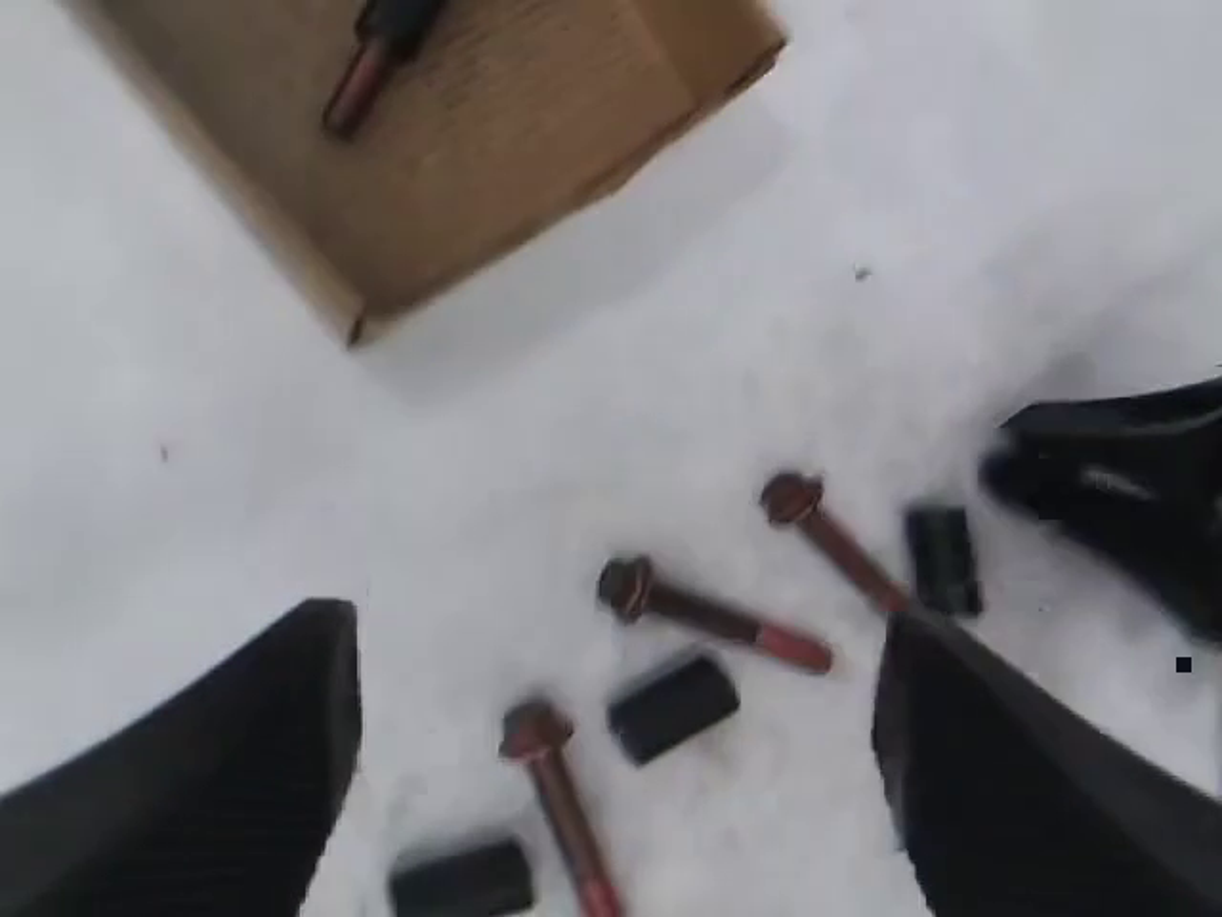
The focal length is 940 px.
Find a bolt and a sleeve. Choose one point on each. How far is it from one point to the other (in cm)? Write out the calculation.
Bolt: pixel (716, 616), depth ≈ 26.2 cm
Sleeve: pixel (673, 705), depth ≈ 24.8 cm
Offset in the image plane ≈ 2.4 cm
Depth offset = 26.2 - 24.8 = 1.4 cm
Straight-line distance = sqrt(offset in the image plane^2 + depth offset^2) = sqrt(2.4^2 + 1.4^2) = 2.8 cm
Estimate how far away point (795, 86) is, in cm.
30.8
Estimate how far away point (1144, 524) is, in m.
0.277
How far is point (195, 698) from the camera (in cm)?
8.9
